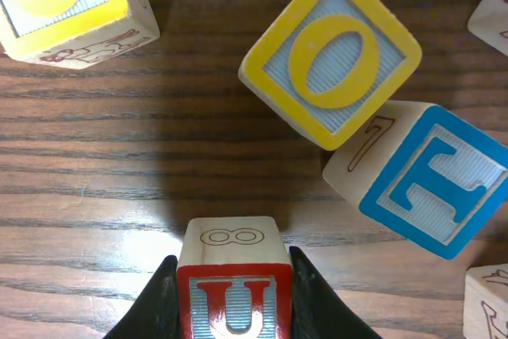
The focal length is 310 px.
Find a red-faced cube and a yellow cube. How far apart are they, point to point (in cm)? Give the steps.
Red-faced cube: at (234, 267), depth ≈ 7.6 cm
Yellow cube: at (63, 33), depth ≈ 6.5 cm
Offset in the image plane ≈ 6.5 cm
Depth offset = 7.6 − 6.5 = 1.1 cm
Distance = √(offset in the image plane² + depth offset²) = √(6.5² + 1.1²) = 6.6 cm
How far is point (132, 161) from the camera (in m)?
0.10
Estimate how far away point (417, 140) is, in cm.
6.9
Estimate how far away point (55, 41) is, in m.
0.07
